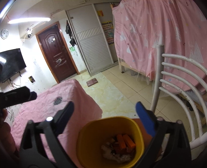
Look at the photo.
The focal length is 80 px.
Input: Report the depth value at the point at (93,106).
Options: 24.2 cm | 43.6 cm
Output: 43.6 cm
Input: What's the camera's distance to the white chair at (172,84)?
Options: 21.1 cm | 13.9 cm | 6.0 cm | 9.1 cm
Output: 21.1 cm
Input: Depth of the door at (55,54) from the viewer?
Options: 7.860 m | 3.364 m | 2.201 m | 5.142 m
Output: 2.201 m
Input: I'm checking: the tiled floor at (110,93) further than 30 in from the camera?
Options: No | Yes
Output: Yes
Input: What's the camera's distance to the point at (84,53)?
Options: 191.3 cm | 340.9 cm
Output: 191.3 cm
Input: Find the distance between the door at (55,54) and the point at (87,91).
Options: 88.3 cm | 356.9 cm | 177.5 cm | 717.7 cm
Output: 177.5 cm
